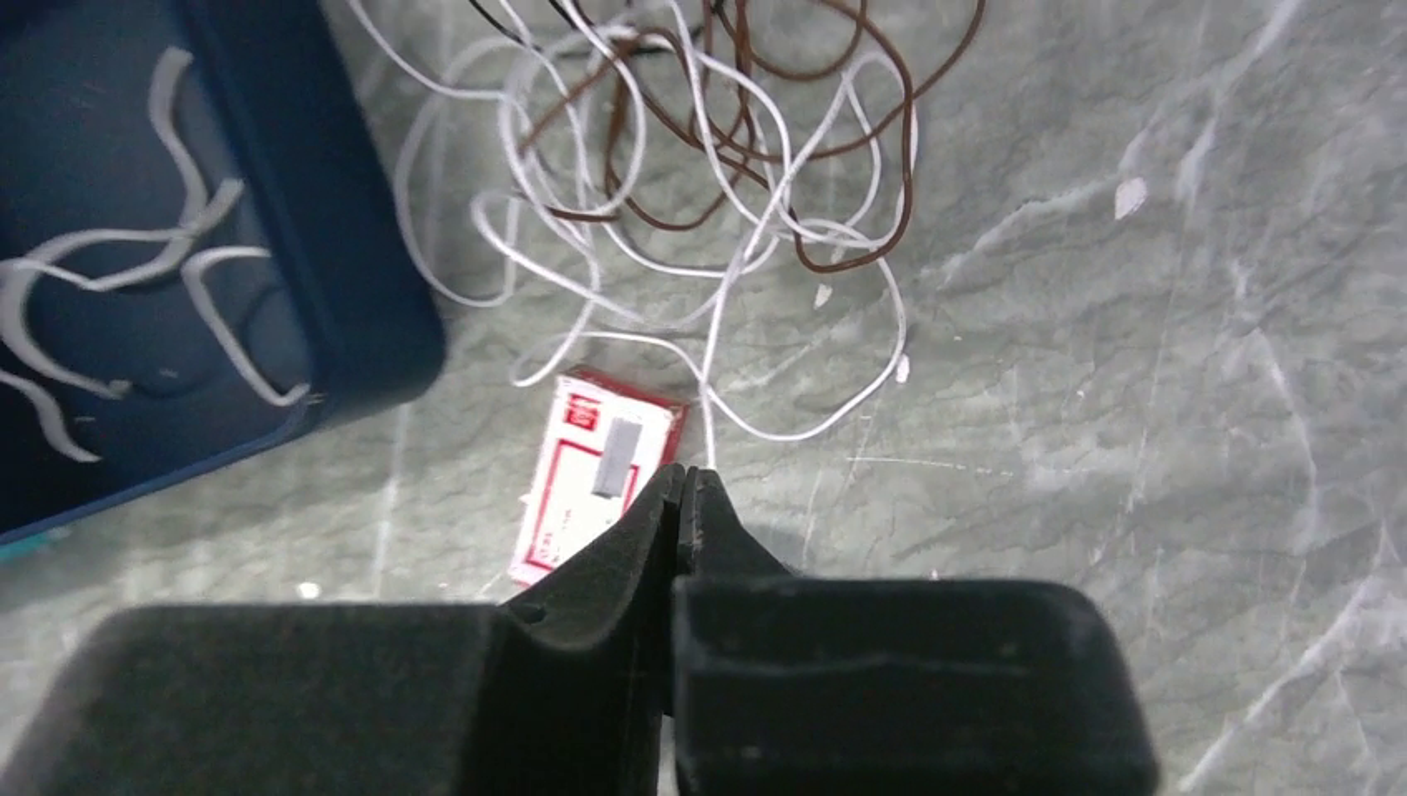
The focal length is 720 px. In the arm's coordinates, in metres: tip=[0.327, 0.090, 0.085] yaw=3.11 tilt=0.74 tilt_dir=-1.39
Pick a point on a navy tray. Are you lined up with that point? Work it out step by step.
Navy tray: at (324, 305)
Where the gripper would land, going straight down: (745, 419)
Gap right in the image: about -0.103 m
Gap up in the image: about 0.036 m
Image right, in the arm's axes = (cos(yaw), sin(yaw)) = (cos(3.11), sin(3.11)) = (-1.000, 0.032)
Image up, in the arm's axes = (-sin(yaw), cos(yaw)) = (-0.032, -1.000)
Move = gap right * image right + gap up * image up = -0.103 * (-1.000, 0.032) + 0.036 * (-0.032, -1.000) = (0.102, -0.039) m
Target = tip + move = (0.327, 0.090) + (0.102, -0.039) = (0.429, 0.051) m
Length of the move = sqrt(0.102^2 + (-0.039)^2) = 0.109 m
Lined up (within 0.02 m)? 0.109 >= 0.02, so no
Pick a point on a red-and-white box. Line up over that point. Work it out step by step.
Red-and-white box: at (613, 423)
Where the gripper would land, going straight down: (745, 419)
Gap right in the image: about -0.038 m
Gap up in the image: about 0.001 m
Image right, in the arm's axes = (cos(yaw), sin(yaw)) = (cos(3.11), sin(3.11)) = (-1.000, 0.032)
Image up, in the arm's axes = (-sin(yaw), cos(yaw)) = (-0.032, -1.000)
Move = gap right * image right + gap up * image up = -0.038 * (-1.000, 0.032) + 0.001 * (-0.032, -1.000) = (0.038, -0.002) m
Target = tip + move = (0.327, 0.090) + (0.038, -0.002) = (0.365, 0.088) m
Length of the move = sqrt(0.038^2 + (-0.002)^2) = 0.038 m
Lined up before the move (within 0.02 m)? 0.038 >= 0.02, so no
